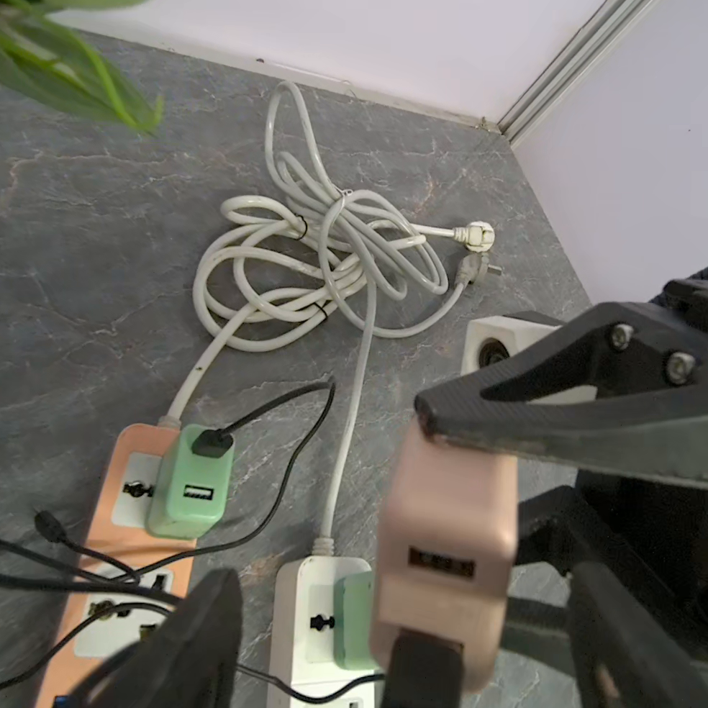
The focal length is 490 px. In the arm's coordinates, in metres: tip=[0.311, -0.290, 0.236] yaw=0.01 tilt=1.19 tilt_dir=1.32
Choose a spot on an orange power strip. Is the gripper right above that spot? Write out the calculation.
Orange power strip: pixel (119, 537)
Going straight down, the gripper lands at: (397, 593)
Error right in the picture: about -0.036 m
Error up in the picture: about 0.043 m
Picture right, in the arm's axes = (cos(yaw), sin(yaw)) = (cos(0.01), sin(0.01)) = (1.000, 0.010)
Picture up, in the arm's axes = (-sin(yaw), cos(yaw)) = (-0.010, 1.000)
Move = error right * picture right + error up * picture up = -0.036 * (1.000, 0.010) + 0.043 * (-0.010, 1.000) = (-0.036, 0.043) m
New position = tip + move = (0.311, -0.290) + (-0.036, 0.043) = (0.275, -0.247) m
Length of the move = sqrt((-0.036)^2 + 0.043^2) = 0.056 m
Lined up (within 0.02 m)? 0.056 >= 0.02, so no
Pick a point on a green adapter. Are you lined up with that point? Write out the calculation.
Green adapter: pixel (186, 501)
Going straight down, the gripper lands at: (397, 593)
Error right in the picture: about -0.017 m
Error up in the picture: about 0.050 m
Picture right, in the arm's axes = (cos(yaw), sin(yaw)) = (cos(0.01), sin(0.01)) = (1.000, 0.010)
Picture up, in the arm's axes = (-sin(yaw), cos(yaw)) = (-0.010, 1.000)
Move = error right * picture right + error up * picture up = -0.017 * (1.000, 0.010) + 0.050 * (-0.010, 1.000) = (-0.018, 0.050) m
New position = tip + move = (0.311, -0.290) + (-0.018, 0.050) = (0.293, -0.240) m
Length of the move = sqrt((-0.018)^2 + 0.050^2) = 0.053 m
Lined up (within 0.02 m)? 0.053 >= 0.02, so no
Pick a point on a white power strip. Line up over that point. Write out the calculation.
White power strip: pixel (301, 645)
Going straight down, the gripper lands at: (397, 593)
Error right in the picture: about 0.064 m (as if seen from straight overhead; perspective puts the point's pixel left of the landing spot)
Error up in the picture: about 0.007 m (as if seen from straight overhead; perspective puts the point's pixel below the landing spot)
Picture right, in the arm's axes = (cos(yaw), sin(yaw)) = (cos(0.01), sin(0.01)) = (1.000, 0.010)
Picture up, in the arm's axes = (-sin(yaw), cos(yaw)) = (-0.010, 1.000)
Move = error right * picture right + error up * picture up = 0.064 * (1.000, 0.010) + 0.007 * (-0.010, 1.000) = (0.064, 0.008) m
New position = tip + move = (0.311, -0.290) + (0.064, 0.008) = (0.375, -0.282) m
Length of the move = sqrt(0.064^2 + 0.008^2) = 0.064 m
Lined up already (within 0.02 m)? 0.064 >= 0.02, so no
